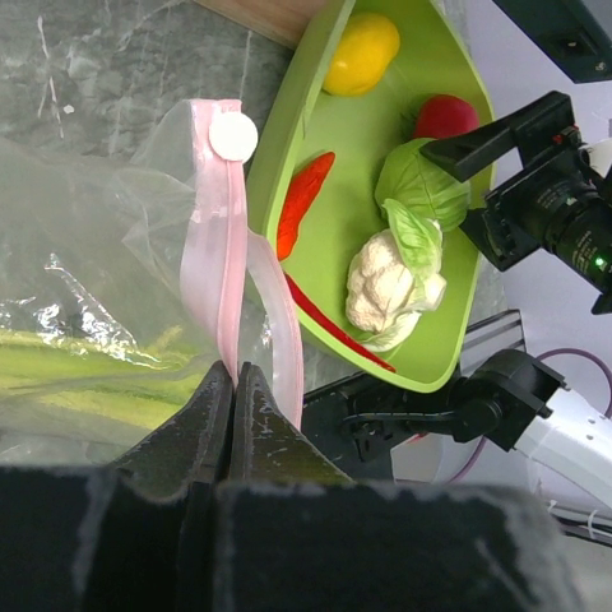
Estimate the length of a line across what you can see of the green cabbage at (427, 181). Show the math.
Physical size ≈ 9.1 cm
Opposite edges: (385, 164), (470, 198)
Size in the image = sqrt((470 - 385)^2 + (198 - 164)^2) = 92 px
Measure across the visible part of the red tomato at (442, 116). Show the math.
Physical size ≈ 6.0 cm
Opposite edges: (418, 116), (477, 116)
Size in the image = 477 - 418 = 59 px
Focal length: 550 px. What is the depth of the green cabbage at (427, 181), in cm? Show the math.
Distance = focal length * physical size / size in the image = 550 * 9.1 / 92 = 54.4 cm
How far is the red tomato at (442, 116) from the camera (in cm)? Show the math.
Distance = focal length * physical size / size in the image = 550 * 6.0 / 59 = 55.9 cm
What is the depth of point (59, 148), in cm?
37.5
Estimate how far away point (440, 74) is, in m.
0.585
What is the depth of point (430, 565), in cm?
3.1
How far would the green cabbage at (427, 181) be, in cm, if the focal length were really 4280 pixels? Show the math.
Distance = focal length * physical size / size in the image = 4280 * 9.1 / 92 = 423.3 cm
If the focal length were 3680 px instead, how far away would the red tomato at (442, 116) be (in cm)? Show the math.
Distance = focal length * physical size / size in the image = 3680 * 6.0 / 59 = 374.2 cm
